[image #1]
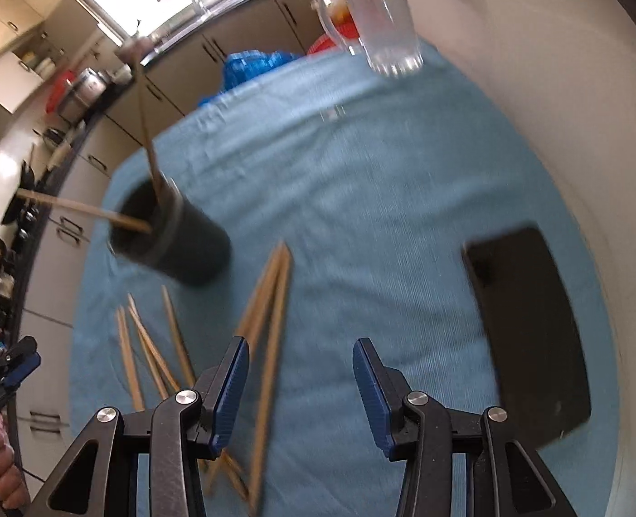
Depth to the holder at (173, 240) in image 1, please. 204 millimeters
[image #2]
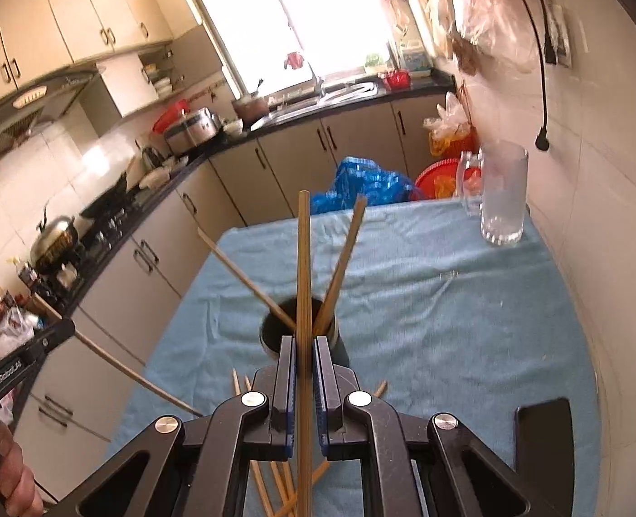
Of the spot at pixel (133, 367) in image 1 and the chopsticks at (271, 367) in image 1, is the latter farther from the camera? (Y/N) N
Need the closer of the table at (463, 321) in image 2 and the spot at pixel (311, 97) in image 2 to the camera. The table at (463, 321) in image 2
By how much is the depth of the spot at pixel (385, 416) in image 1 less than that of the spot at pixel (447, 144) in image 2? 923 millimeters
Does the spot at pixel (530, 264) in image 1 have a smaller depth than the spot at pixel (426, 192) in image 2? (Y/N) Y
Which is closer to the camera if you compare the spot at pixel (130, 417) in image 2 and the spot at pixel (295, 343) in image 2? The spot at pixel (295, 343) in image 2
